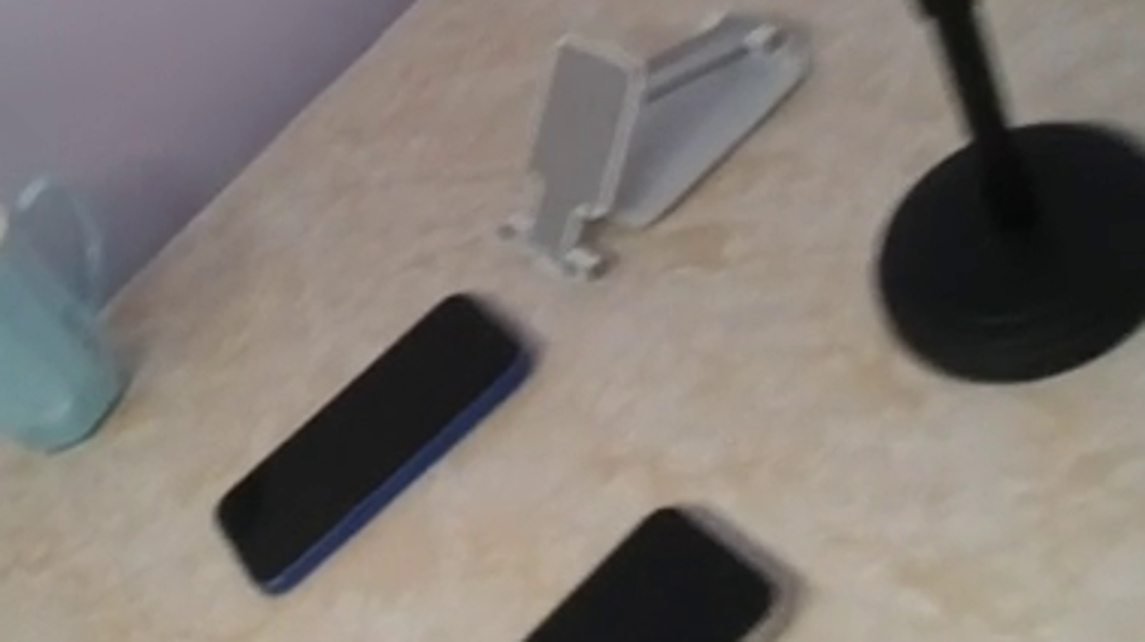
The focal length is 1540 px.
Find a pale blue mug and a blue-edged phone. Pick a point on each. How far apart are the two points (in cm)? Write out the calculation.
Pale blue mug: pixel (4, 331), depth ~ 70.6 cm
Blue-edged phone: pixel (422, 395), depth ~ 63.9 cm
Difference in the image plane ~ 20.0 cm
Depth difference = 70.6 - 63.9 = 6.7 cm
Total distance = sqrt(difference in the image plane**2 + depth difference**2) = sqrt(20.0**2 + 6.7**2) = 21.1 cm
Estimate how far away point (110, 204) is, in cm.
89.0
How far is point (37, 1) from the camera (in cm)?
83.7
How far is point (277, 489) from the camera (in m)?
0.643
